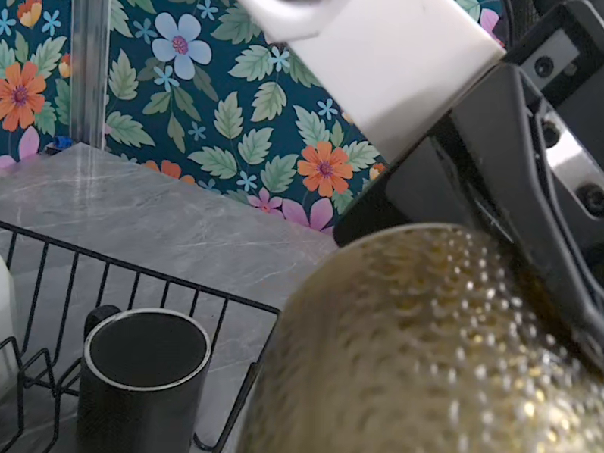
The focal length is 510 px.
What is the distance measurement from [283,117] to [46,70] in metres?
0.315

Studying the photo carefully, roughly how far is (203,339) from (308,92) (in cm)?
45.6

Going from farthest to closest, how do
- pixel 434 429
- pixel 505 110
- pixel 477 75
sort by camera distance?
1. pixel 477 75
2. pixel 505 110
3. pixel 434 429

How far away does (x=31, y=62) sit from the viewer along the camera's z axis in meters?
0.791

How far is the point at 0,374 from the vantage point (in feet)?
1.488

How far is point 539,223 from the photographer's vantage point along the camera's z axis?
0.087 m

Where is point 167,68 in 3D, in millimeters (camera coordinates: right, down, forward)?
(-187, -222, 844)

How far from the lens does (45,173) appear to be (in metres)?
0.788

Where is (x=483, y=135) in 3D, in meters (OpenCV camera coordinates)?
(0.044, -0.021, 0.116)

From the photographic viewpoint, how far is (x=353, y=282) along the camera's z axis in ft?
0.259

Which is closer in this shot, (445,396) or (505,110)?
(445,396)

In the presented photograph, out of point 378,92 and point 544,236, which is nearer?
point 544,236

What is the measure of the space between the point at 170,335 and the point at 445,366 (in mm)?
384

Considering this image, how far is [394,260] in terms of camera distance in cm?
8.1

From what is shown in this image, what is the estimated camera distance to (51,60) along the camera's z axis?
82.1cm

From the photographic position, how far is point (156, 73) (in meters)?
0.855

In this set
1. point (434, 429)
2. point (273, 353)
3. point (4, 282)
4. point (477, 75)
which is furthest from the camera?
point (4, 282)

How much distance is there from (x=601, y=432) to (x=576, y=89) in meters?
0.113

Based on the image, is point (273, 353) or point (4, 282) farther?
point (4, 282)

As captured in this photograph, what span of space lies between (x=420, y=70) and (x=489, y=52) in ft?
0.079

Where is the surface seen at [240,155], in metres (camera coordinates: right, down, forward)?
(-0.086, -0.106, 0.870)

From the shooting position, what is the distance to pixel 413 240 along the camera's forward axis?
85 millimetres

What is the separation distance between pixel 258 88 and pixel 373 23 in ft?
2.244
